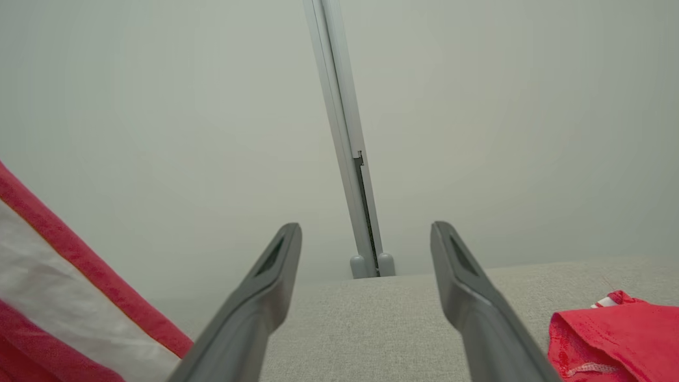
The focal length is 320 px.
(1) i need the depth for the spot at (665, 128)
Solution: around 0.590 meters
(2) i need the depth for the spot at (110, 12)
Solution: around 0.749 meters
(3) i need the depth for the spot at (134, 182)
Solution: around 0.879 meters
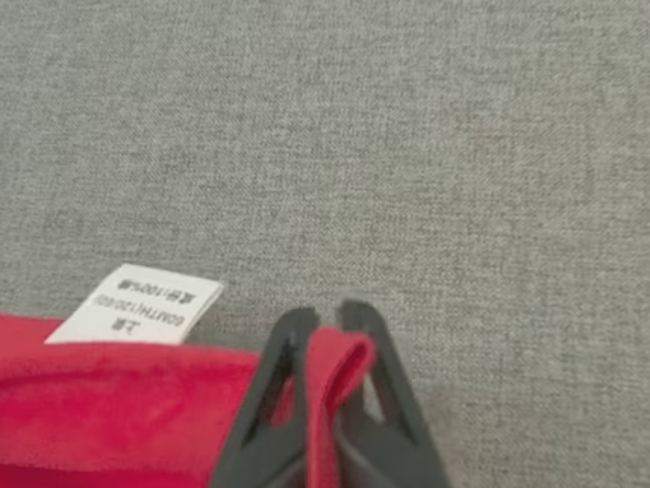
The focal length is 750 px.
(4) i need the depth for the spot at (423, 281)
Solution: around 0.164 meters
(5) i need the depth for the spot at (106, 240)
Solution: around 0.187 meters
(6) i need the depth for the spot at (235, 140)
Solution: around 0.191 meters
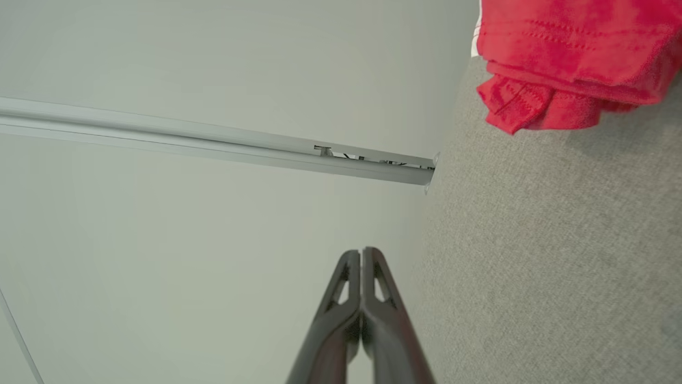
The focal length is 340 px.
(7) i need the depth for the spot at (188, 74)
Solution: around 0.665 meters
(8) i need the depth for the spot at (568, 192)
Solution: around 0.180 meters
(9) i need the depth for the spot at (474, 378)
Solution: around 0.225 meters
